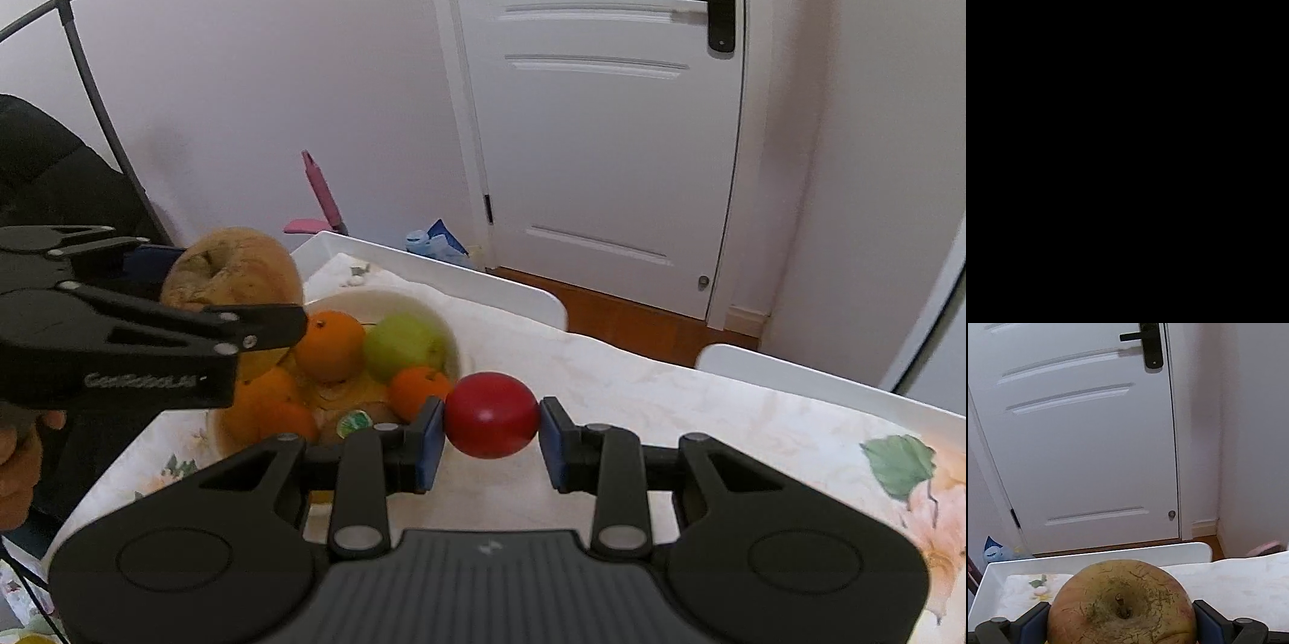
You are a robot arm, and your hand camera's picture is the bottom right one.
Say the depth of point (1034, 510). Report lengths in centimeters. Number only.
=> 136.3
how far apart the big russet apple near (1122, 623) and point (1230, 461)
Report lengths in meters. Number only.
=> 1.107
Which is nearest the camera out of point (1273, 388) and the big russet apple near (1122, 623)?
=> big russet apple near (1122, 623)
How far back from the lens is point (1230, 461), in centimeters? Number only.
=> 113.7
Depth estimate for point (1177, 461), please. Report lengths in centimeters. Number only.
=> 126.2
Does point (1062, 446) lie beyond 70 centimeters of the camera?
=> Yes
